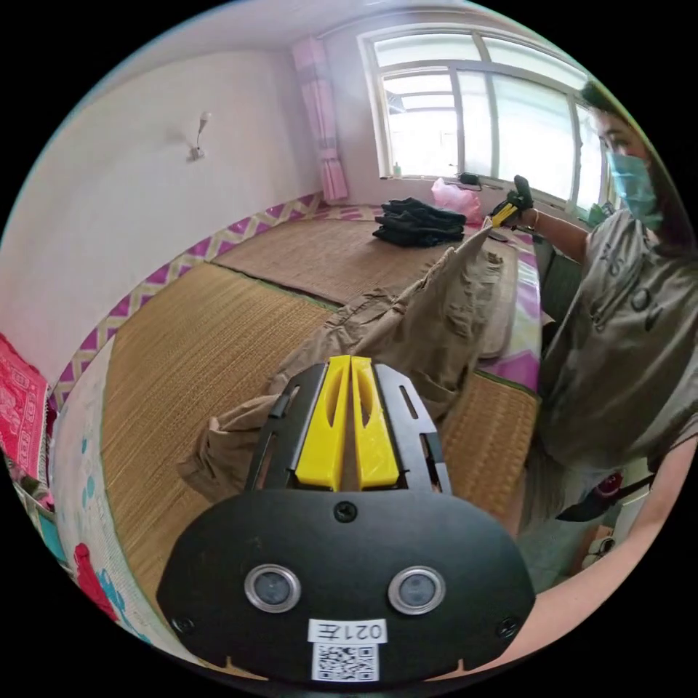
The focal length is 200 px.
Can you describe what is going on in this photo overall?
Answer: A person in a face mask is handling a brownish garment over a wide surface covered with woven mats, using black and yellow grippers. A stack of dark folded cloth and a pink plastic bag sit near a bright window. The room has pale walls and a pink curtain.
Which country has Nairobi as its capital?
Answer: Kenya
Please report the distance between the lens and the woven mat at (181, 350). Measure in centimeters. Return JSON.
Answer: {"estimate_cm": 81.8}
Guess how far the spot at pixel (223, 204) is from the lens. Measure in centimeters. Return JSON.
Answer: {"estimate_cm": 176.2}
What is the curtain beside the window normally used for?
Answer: It is normally used to block light and give privacy.
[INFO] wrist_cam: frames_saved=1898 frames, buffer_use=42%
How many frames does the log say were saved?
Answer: The log says 1898 frames were saved.
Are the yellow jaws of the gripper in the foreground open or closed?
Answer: The yellow jaws are closed or very nearly closed.
